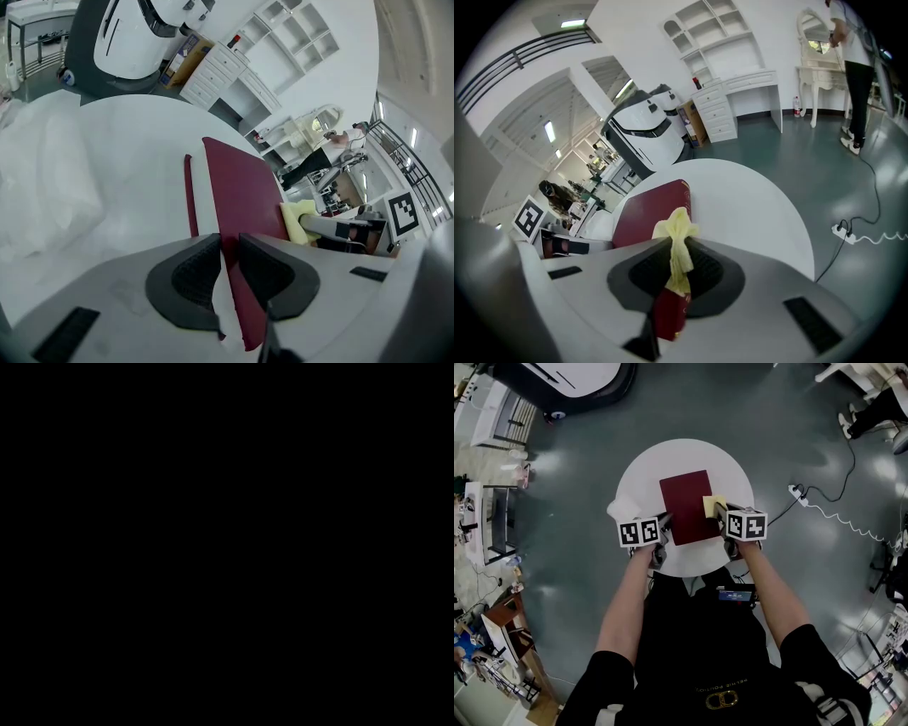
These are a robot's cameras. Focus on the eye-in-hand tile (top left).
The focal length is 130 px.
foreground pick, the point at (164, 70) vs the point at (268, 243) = point at (268, 243)
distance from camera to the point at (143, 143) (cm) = 13.3
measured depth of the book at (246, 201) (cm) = 14.2
